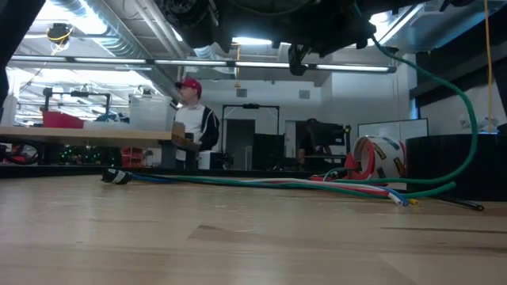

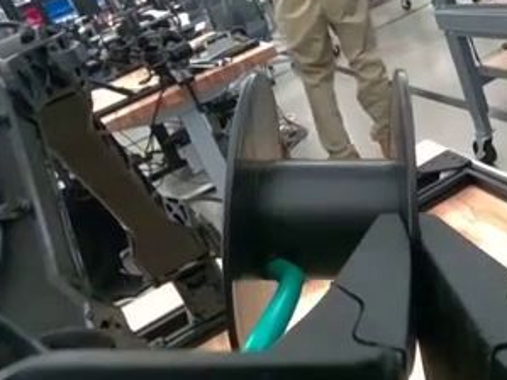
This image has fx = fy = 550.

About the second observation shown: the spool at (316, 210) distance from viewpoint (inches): 5
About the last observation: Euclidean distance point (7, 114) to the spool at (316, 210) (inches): 11
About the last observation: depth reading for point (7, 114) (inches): 14
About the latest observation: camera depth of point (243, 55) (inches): 83
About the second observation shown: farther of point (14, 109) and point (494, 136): point (494, 136)
